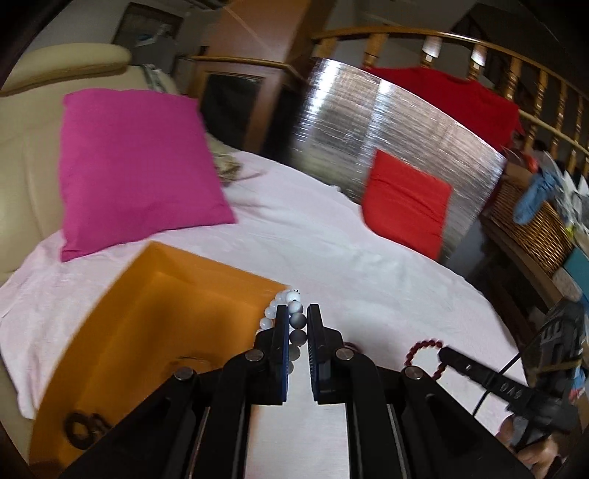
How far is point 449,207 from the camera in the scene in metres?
0.890

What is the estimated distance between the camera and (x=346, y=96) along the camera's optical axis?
2.609ft

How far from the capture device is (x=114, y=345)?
187mm

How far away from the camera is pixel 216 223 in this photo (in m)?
0.461

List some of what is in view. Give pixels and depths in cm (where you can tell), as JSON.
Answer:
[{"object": "white bead bracelet", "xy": [295, 307]}, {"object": "orange box", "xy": [155, 302], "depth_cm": 25.4}]

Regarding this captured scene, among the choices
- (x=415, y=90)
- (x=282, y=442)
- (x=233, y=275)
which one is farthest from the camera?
(x=415, y=90)

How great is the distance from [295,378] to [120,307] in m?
0.231

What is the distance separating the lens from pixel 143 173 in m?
0.312

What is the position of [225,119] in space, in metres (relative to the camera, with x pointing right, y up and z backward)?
(-0.281, 0.546, -0.782)

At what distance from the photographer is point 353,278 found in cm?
45.2

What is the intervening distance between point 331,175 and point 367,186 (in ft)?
0.712

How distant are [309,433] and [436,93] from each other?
1184 mm

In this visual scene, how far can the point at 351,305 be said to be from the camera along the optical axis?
37.8cm

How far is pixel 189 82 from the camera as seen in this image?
0.714 meters

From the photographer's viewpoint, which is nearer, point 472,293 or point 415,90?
point 472,293

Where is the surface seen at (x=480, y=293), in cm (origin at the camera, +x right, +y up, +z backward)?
(71.2, -15.4, -63.9)

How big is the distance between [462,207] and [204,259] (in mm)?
1127

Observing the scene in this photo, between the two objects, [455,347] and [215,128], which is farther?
[215,128]
